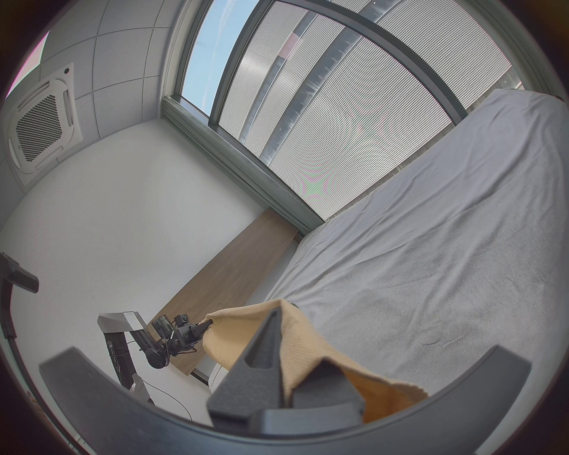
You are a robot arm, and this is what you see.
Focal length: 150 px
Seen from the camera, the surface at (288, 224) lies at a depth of 155 cm.
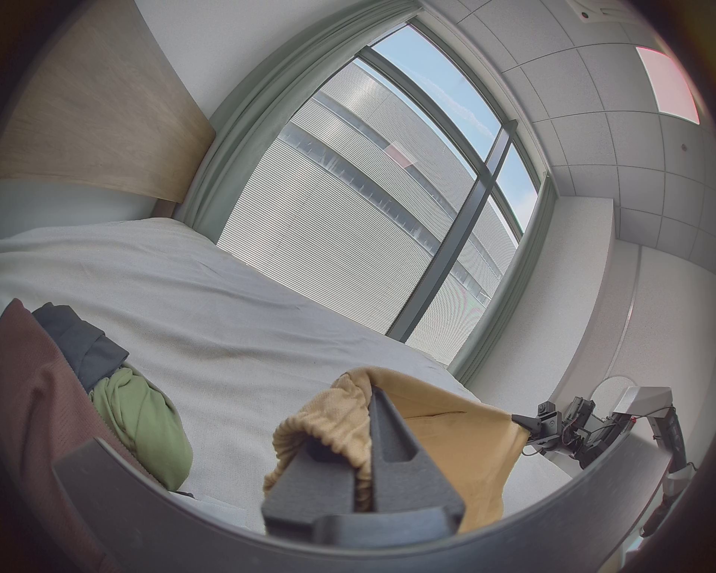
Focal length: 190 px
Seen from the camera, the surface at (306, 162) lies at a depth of 96 cm.
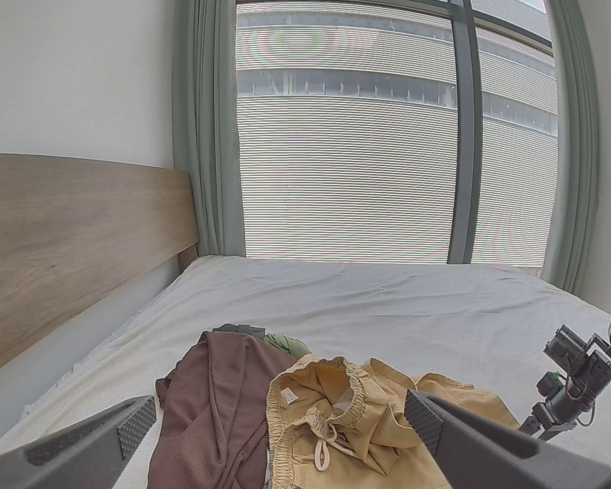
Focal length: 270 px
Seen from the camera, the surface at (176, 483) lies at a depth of 24 cm.
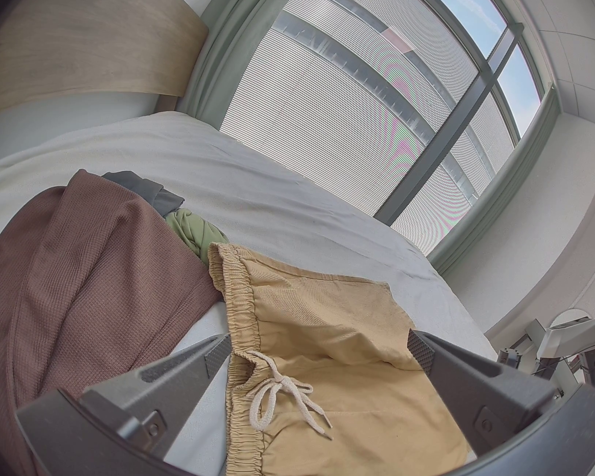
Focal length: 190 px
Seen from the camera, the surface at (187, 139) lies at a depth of 59 cm.
